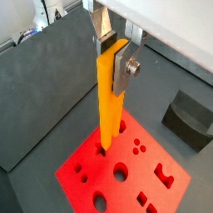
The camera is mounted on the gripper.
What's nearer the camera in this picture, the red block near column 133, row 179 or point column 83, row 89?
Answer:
red block near column 133, row 179
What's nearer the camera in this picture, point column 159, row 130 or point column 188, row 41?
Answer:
point column 188, row 41
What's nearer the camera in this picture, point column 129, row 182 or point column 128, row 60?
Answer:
point column 128, row 60
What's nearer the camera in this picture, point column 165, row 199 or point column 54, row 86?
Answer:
point column 165, row 199
